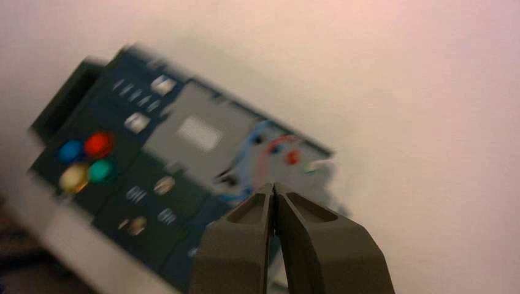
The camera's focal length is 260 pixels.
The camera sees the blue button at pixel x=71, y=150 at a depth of 31.0 cm.
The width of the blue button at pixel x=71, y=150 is 2.7 cm.
